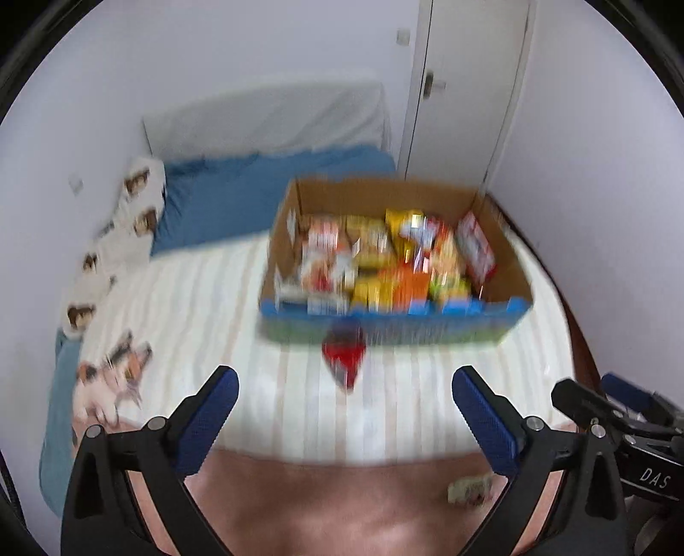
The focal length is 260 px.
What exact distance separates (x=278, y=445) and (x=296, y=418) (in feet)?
0.143

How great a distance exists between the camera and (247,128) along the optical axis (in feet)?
4.209

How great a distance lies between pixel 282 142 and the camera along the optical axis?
1.406 meters

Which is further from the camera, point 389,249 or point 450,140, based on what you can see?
point 450,140

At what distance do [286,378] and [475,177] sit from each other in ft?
7.564

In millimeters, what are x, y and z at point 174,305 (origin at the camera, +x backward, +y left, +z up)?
(-364, 278, -23)

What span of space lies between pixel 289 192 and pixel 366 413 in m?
0.337

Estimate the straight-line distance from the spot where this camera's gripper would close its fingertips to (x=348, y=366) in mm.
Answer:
183

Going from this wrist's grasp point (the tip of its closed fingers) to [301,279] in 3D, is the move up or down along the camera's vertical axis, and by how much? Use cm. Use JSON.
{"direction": "up", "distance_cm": 4.9}

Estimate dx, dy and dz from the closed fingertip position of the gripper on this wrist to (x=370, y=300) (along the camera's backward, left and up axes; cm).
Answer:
(-18.7, -3.1, 2.3)

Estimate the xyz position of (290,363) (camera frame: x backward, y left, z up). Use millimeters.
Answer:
(-332, 71, -96)

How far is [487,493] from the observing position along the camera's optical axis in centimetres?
22.5

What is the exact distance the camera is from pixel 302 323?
282 millimetres

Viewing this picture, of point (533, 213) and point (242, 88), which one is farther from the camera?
point (533, 213)

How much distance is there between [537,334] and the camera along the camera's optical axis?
34.5cm

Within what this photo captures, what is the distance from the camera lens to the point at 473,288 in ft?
1.335

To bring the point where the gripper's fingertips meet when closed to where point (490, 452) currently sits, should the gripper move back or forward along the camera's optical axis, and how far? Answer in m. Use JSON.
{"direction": "back", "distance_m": 0.062}

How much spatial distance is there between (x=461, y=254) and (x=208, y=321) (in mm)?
443

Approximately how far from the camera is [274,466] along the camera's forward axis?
0.258 metres

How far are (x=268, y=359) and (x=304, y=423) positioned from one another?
3.87 inches

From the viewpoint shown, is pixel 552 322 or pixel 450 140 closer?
pixel 552 322

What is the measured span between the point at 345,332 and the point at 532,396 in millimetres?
301

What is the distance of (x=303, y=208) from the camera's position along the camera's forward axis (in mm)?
447

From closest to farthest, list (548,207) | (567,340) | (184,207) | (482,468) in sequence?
(482,468)
(567,340)
(184,207)
(548,207)

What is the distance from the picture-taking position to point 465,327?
0.953 ft

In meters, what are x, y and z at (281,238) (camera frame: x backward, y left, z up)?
(-0.357, 0.089, 0.074)

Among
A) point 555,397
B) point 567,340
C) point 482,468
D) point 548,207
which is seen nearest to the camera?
point 555,397
